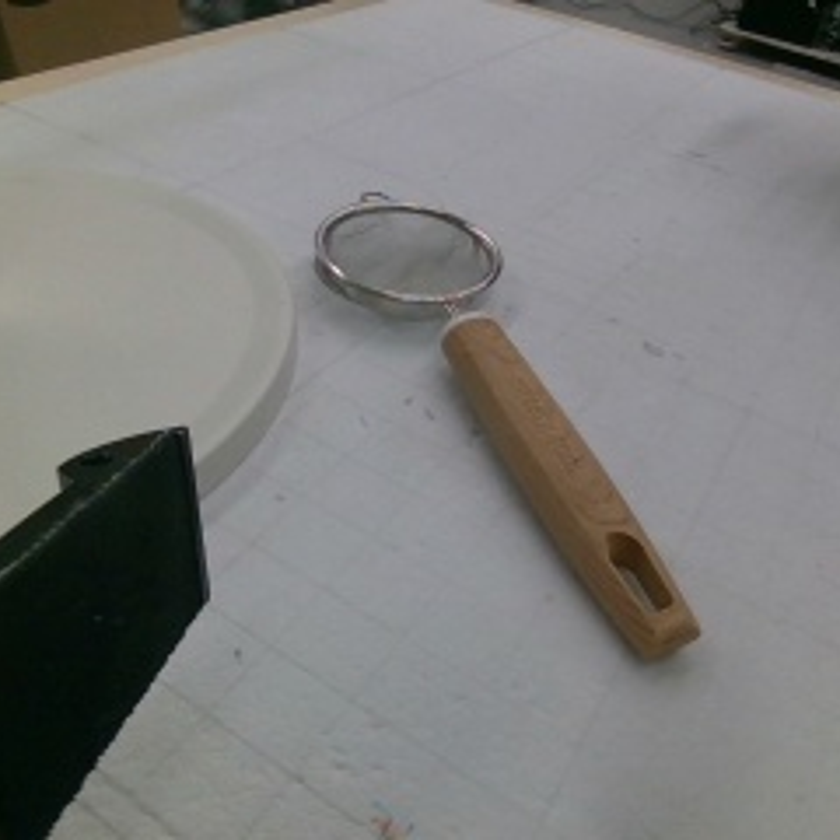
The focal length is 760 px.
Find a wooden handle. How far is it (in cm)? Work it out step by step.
Pixel: (579, 505)
Endpoints: (535, 506), (597, 465)
Span in pixels = √((597 - 535)² + (506 - 465)²) = 74 px
Actual span ≈ 2.0 cm
Distance from the camera = focal length × actual span / span in pixels = 760 × 2.0 / 74 = 20.5 cm
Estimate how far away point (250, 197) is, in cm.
33.0
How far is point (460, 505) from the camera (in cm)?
21.4
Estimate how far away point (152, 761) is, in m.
0.15
